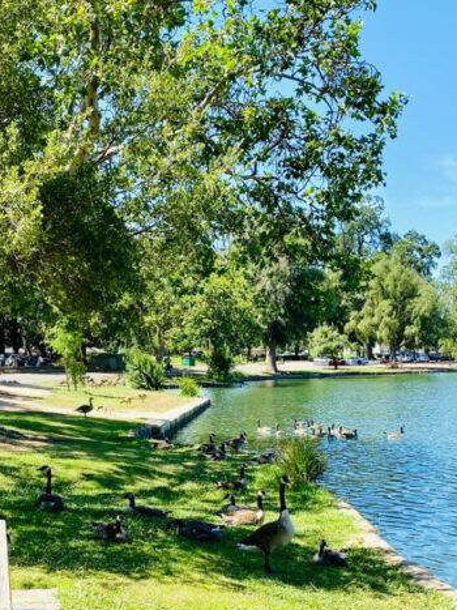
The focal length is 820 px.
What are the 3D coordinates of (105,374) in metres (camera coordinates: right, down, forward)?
(-8.42, 4.81, 55.97)

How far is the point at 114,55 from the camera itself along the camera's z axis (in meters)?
13.9

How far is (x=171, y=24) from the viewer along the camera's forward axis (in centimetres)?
1634

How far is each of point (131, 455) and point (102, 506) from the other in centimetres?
684

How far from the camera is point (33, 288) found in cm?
1210

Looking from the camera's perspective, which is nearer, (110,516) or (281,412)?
(110,516)

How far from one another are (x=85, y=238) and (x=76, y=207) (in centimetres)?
40

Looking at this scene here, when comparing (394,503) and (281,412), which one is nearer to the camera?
(394,503)

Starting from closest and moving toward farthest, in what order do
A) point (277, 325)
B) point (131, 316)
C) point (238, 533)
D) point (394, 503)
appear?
1. point (238, 533)
2. point (394, 503)
3. point (131, 316)
4. point (277, 325)

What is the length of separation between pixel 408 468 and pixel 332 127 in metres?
10.9

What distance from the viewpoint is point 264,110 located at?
53.9 ft

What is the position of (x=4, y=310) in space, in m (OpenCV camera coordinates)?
(-2.90, 0.09, 10.74)

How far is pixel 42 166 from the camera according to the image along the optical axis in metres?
9.25

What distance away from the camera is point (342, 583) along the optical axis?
9.92 m

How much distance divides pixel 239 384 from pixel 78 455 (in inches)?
1827

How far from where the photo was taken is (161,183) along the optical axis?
12.7 m

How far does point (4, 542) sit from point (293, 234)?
1117 cm

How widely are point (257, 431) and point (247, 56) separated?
16.9 metres

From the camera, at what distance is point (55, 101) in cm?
1202

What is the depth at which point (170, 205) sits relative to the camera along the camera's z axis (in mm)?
12530

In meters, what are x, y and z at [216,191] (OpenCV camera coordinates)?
(-0.19, -1.74, 13.19)

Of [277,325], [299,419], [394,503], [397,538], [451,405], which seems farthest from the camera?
[277,325]

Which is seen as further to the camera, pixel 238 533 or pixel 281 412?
pixel 281 412
